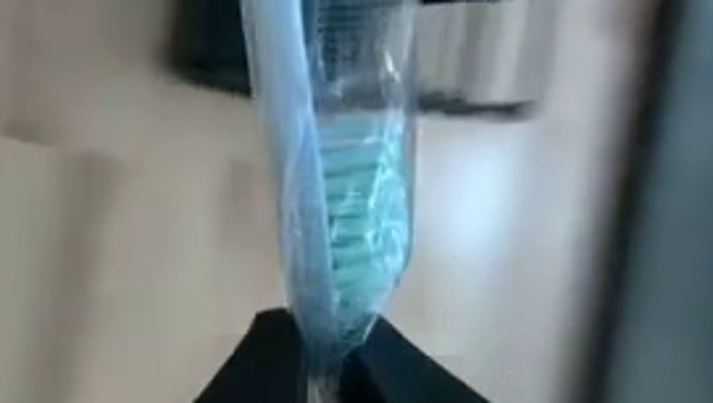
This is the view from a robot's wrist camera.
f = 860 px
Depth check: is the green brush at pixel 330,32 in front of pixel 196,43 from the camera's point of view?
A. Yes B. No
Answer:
A.
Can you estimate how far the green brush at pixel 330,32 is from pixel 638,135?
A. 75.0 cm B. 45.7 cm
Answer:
B.
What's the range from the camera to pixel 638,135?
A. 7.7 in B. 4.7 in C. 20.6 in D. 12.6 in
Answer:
C.
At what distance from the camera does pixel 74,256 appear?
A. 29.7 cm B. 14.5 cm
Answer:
A.
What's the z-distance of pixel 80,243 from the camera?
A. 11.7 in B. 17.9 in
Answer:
A.
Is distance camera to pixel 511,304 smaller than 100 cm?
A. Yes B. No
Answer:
A.
